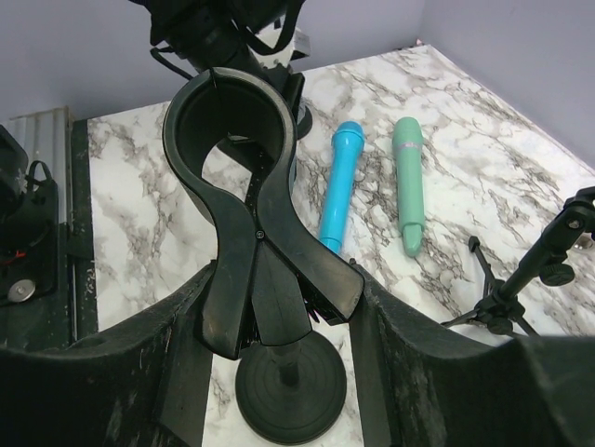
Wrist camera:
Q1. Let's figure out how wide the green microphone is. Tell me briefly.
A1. Maybe 0.030 meters.

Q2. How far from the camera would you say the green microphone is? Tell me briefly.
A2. Close to 0.530 meters.

